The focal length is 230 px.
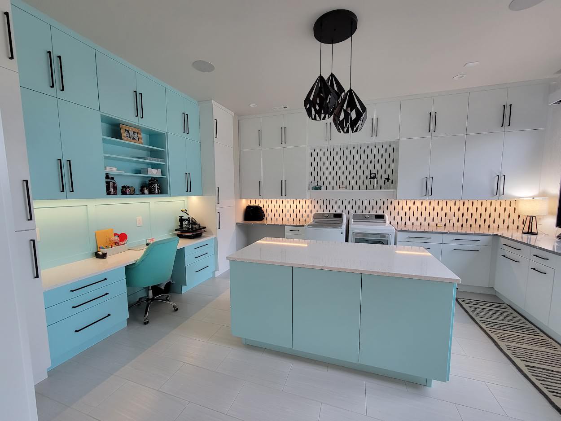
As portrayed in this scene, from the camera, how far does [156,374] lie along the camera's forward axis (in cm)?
182

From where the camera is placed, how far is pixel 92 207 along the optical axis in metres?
2.51

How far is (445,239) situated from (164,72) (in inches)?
166

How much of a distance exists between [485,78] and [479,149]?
90cm

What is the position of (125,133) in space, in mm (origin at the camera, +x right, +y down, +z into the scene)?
(-1767, -882, 2650)

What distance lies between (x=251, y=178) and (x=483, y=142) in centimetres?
359

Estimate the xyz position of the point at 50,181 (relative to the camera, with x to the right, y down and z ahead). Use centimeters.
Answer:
(-189, -24, 192)

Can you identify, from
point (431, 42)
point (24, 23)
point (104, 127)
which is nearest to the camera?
point (24, 23)

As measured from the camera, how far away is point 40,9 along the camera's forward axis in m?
1.79

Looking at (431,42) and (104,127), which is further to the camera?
(104,127)

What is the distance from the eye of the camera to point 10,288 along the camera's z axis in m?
0.54

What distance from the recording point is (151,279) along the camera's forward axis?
2496 millimetres

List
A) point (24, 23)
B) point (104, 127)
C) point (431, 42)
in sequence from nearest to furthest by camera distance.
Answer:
point (24, 23), point (431, 42), point (104, 127)

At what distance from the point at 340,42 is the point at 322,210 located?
265 cm

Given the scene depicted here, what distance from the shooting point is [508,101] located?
3.10 m

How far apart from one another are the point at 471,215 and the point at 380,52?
2.85 metres

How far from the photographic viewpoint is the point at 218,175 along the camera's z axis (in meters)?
3.78

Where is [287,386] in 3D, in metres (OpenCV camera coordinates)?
(0.05, 1.28, 1.69)

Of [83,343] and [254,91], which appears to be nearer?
[83,343]

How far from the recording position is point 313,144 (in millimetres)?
3994

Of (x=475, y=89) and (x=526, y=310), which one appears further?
(x=475, y=89)

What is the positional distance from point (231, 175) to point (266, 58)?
82.7 inches

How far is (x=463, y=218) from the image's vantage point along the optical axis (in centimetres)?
363
